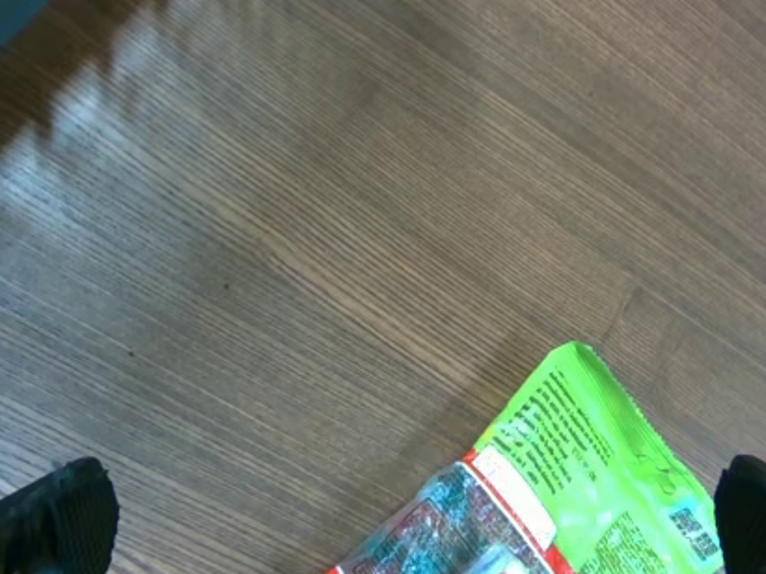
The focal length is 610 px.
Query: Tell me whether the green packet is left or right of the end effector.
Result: right
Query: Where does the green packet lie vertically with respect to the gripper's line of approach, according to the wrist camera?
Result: down: 127 mm
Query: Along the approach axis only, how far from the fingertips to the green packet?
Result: 123 mm
